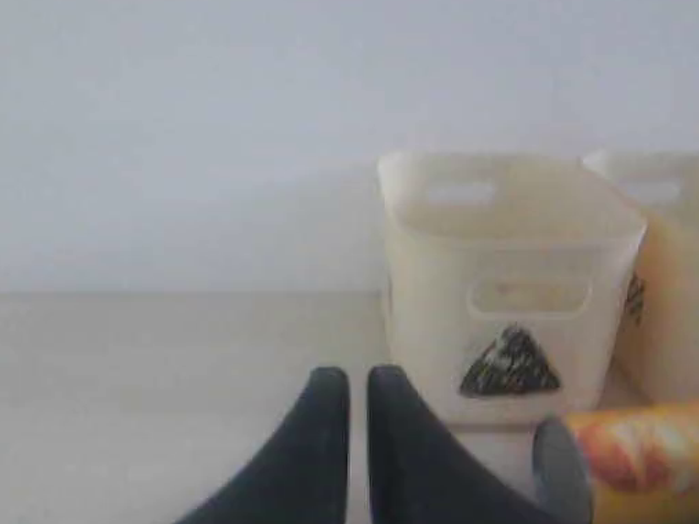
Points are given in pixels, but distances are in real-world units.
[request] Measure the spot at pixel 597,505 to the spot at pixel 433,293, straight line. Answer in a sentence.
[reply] The distance from the spot at pixel 597,505 to the spot at pixel 433,293 is 0.151 metres.
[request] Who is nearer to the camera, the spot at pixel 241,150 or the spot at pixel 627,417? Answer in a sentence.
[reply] When the spot at pixel 241,150 and the spot at pixel 627,417 are compared by distance to the camera, the closer is the spot at pixel 627,417.
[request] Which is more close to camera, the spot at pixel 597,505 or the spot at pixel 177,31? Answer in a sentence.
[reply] Between the spot at pixel 597,505 and the spot at pixel 177,31, the one that comes first in depth is the spot at pixel 597,505.
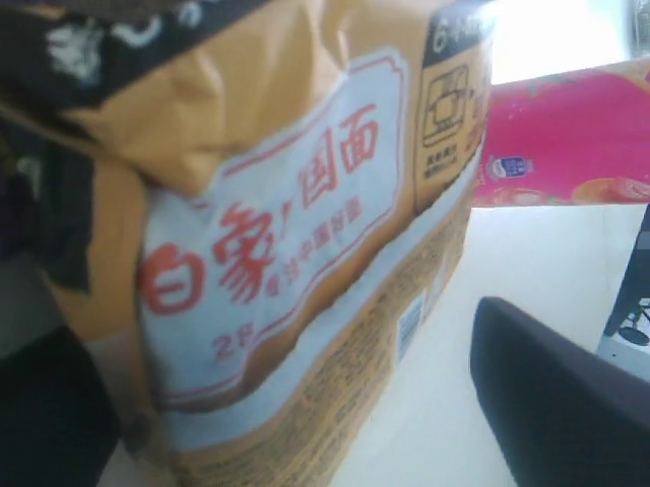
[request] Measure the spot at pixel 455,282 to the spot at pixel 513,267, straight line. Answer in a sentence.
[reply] The distance from the spot at pixel 455,282 to the spot at pixel 513,267 is 0.097 metres.
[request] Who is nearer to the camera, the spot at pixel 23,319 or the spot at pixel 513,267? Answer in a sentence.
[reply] When the spot at pixel 23,319 and the spot at pixel 513,267 are compared by distance to the camera, the closer is the spot at pixel 23,319.
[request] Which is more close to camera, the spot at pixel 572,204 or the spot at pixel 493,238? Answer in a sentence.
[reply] Between the spot at pixel 572,204 and the spot at pixel 493,238, the one that comes first in depth is the spot at pixel 572,204.
